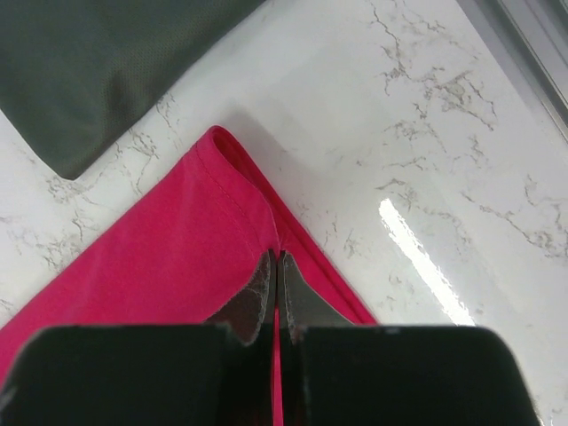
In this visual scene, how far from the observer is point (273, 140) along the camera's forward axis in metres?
0.19

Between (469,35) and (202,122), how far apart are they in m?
0.14

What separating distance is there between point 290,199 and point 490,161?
10.3cm

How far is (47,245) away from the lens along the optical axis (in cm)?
23.0

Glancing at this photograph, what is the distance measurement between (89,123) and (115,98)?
23 mm

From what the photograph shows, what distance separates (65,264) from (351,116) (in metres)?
0.21

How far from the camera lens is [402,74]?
0.565 feet

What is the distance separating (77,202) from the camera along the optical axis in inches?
8.67

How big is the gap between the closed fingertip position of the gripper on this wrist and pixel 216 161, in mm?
67

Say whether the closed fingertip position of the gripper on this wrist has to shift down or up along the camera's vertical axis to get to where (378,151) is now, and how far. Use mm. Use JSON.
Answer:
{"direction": "up", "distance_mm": 53}

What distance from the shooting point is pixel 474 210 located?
0.579 ft

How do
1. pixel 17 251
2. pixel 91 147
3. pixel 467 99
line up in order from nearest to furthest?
pixel 467 99 < pixel 91 147 < pixel 17 251

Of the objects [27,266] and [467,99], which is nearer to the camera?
[467,99]

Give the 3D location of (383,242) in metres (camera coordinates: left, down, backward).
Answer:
(-0.055, 0.016, -0.188)

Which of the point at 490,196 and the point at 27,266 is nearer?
the point at 490,196

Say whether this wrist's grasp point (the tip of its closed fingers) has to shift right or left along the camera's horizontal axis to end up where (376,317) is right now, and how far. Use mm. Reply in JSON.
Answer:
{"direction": "right", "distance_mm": 55}

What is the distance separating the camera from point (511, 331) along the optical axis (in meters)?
0.18

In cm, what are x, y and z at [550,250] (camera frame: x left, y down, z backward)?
(-13.5, 1.9, -17.3)

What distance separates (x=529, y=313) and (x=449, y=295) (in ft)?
0.13

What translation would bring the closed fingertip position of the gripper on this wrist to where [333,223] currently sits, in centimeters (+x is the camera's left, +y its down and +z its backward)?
(-3.0, -1.6, -4.2)

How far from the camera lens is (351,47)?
17.5 cm

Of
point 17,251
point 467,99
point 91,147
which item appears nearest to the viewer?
point 467,99

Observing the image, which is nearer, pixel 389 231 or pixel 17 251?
pixel 389 231

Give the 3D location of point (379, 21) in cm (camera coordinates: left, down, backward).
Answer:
(-4.8, -9.5, -17.0)

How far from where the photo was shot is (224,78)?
189 millimetres

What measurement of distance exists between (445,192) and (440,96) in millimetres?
48

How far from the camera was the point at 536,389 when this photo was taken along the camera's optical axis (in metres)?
0.18
